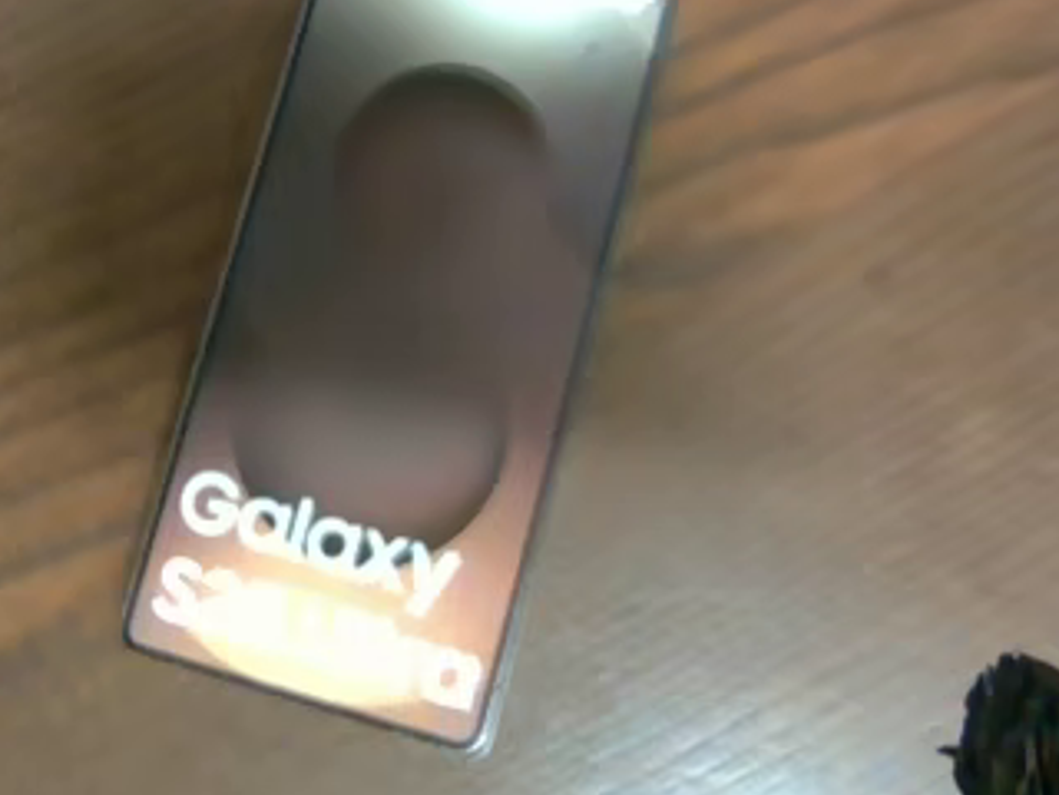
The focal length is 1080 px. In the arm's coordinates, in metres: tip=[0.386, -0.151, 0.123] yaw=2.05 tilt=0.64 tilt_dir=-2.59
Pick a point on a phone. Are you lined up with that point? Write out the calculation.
Phone: pixel (325, 584)
Spot straight below the gripper: (473, 618)
Gap right in the image: about -0.029 m
Gap up in the image: about 0.006 m
Image right, in the arm's axes = (cos(yaw), sin(yaw)) = (cos(2.05), sin(2.05)) = (-0.461, 0.887)
Image up, in the arm's axes = (-sin(yaw), cos(yaw)) = (-0.887, -0.461)
Move = gap right * image right + gap up * image up = -0.029 * (-0.461, 0.887) + 0.006 * (-0.887, -0.461) = (0.008, -0.028) m
New position = tip + move = (0.386, -0.151) + (0.008, -0.028) = (0.394, -0.179) m
Length of the move = sqrt(0.008^2 + (-0.028)^2) = 0.029 m
Lined up (within 0.02 m)? 0.029 >= 0.02, so no
